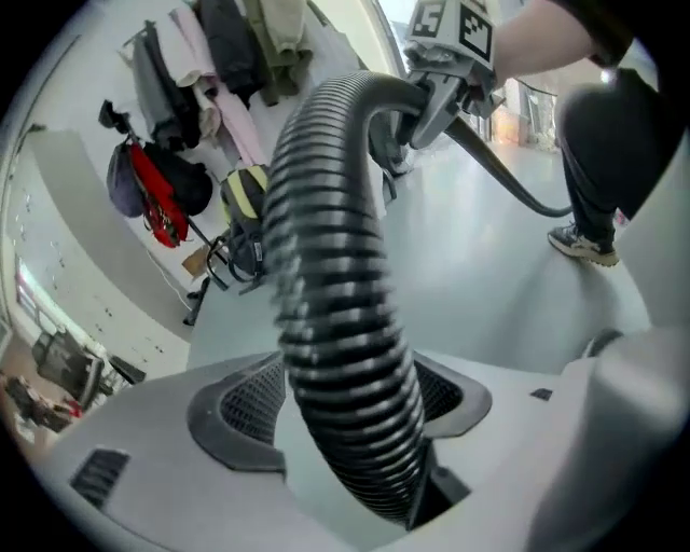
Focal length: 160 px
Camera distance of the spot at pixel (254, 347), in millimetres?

I'd estimate 427 mm.

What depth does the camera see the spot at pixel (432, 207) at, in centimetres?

71.5 cm.

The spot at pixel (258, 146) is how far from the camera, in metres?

Roughly 0.538 m.

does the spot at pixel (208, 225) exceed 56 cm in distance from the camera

yes

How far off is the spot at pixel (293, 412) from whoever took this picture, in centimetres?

Its depth is about 28.3 cm.

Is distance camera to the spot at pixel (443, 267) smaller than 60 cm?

yes

